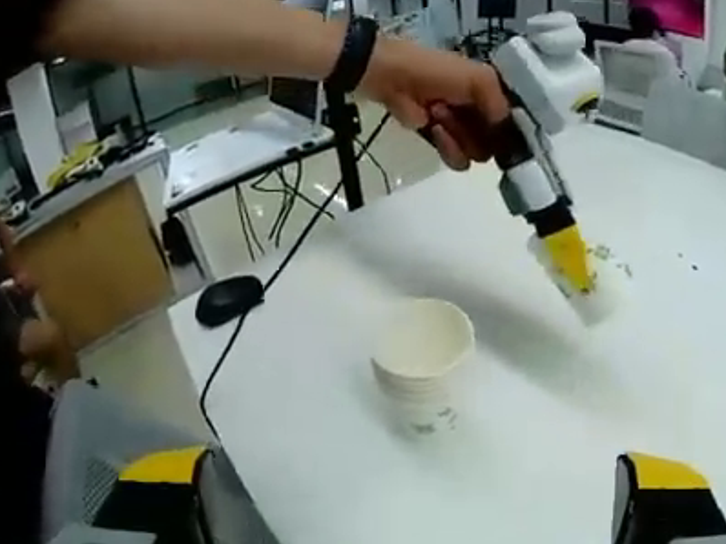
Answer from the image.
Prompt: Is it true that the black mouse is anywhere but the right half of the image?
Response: yes

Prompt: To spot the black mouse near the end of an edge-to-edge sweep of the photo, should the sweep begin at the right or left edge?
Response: right

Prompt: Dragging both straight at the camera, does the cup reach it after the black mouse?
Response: no

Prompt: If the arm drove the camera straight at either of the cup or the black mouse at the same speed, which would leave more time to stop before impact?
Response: the black mouse

